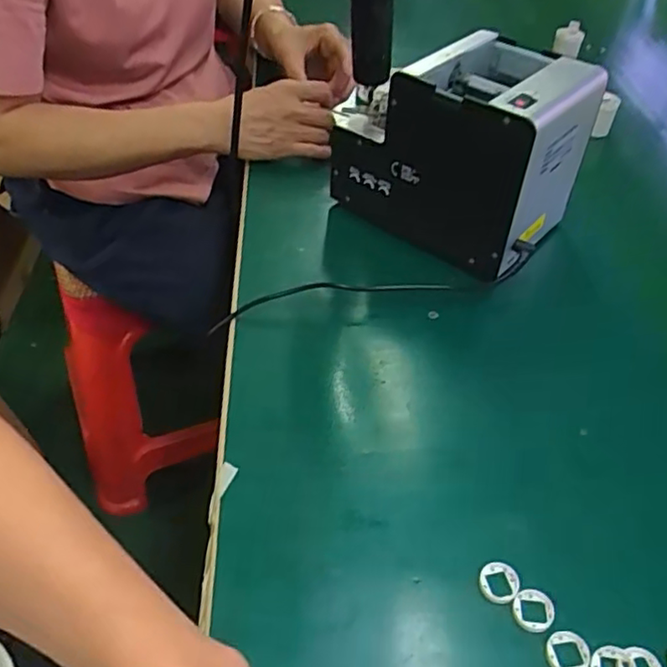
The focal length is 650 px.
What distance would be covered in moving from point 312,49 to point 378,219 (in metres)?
0.265

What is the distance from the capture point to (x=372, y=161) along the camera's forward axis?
0.570 meters

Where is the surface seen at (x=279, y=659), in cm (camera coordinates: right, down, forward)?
(-2.8, 17.1, 34.5)

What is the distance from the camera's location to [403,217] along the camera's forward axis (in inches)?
22.70

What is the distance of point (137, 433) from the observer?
103.5cm

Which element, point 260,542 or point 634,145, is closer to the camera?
point 260,542

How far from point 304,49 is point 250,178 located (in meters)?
0.178

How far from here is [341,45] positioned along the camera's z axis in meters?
0.701

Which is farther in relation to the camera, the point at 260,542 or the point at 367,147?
the point at 367,147

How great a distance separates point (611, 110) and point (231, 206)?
0.455 meters

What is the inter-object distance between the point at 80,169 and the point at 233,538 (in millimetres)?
446

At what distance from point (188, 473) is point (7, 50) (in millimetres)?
826

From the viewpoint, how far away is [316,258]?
0.591 metres

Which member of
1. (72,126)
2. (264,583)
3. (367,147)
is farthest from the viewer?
(72,126)

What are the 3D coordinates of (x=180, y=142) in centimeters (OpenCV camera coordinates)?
(-15.2, -19.1, 65.3)

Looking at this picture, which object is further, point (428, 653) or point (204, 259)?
point (204, 259)

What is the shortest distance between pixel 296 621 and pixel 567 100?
0.409 m

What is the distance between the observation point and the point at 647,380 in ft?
1.871

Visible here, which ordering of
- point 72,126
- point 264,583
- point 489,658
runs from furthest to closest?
point 72,126, point 264,583, point 489,658

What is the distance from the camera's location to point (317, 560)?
38.2 cm

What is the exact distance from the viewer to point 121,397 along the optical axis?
1002mm

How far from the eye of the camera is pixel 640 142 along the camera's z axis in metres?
0.804

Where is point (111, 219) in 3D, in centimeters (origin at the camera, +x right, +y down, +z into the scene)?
(-25.9, -13.3, 76.6)
